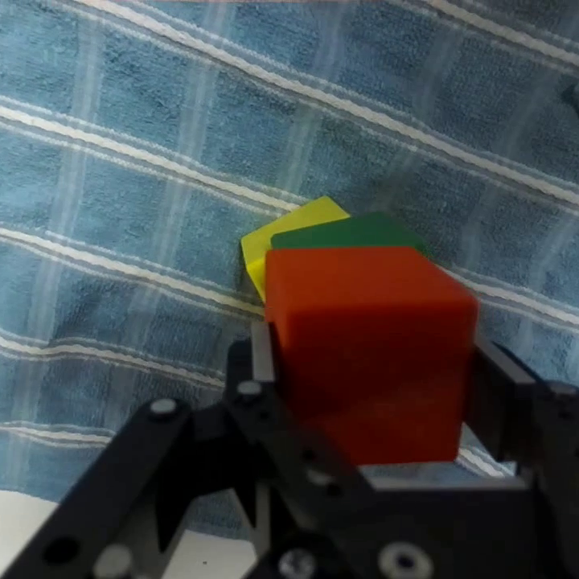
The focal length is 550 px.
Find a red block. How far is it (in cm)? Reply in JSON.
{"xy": [378, 363], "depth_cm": 14.2}
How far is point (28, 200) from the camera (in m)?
0.266
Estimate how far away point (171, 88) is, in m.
0.248
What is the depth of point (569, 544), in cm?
7.3
